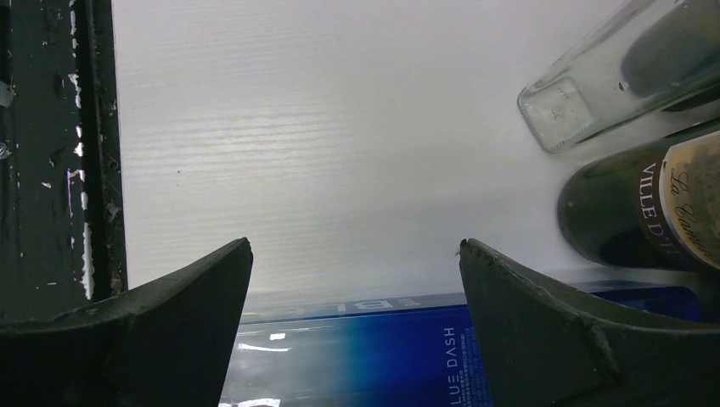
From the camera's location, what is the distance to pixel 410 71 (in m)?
0.264

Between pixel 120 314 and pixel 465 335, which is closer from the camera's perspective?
pixel 120 314

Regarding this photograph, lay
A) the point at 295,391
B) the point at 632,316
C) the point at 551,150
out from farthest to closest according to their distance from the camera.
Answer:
the point at 551,150
the point at 295,391
the point at 632,316

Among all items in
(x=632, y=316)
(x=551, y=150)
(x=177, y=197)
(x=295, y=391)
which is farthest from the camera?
(x=551, y=150)

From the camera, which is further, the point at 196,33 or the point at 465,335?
the point at 196,33

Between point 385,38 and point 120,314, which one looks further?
point 385,38

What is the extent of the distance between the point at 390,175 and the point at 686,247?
0.521ft

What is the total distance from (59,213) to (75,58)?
0.105 metres

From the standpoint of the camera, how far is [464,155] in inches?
10.17

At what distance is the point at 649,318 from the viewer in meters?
0.070

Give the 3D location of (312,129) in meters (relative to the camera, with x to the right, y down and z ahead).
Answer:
(-0.031, -0.052, 0.252)

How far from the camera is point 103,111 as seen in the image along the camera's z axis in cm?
24.4

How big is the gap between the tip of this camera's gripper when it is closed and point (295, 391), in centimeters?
8.5

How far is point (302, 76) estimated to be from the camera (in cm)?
25.7

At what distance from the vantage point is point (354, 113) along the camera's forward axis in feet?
0.840

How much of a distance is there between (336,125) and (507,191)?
5.03 inches

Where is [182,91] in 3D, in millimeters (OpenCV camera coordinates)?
(-120, -77, 249)

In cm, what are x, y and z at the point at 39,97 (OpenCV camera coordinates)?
(-20.9, -7.1, 23.9)

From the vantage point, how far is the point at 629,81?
0.189 metres

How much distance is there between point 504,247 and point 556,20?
18.0cm

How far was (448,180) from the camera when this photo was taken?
0.836 ft

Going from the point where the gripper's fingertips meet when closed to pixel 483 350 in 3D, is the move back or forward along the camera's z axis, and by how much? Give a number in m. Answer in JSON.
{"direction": "back", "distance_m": 0.026}

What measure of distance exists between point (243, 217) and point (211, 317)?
0.138 metres

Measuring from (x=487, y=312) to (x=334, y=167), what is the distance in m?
0.156

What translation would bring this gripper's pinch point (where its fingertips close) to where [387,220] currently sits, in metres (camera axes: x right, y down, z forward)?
(0.021, -0.007, 0.098)

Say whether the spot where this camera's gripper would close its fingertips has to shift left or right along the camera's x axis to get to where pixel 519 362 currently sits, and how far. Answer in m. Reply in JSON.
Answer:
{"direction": "right", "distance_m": 0.044}

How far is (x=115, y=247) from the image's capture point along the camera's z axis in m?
0.234
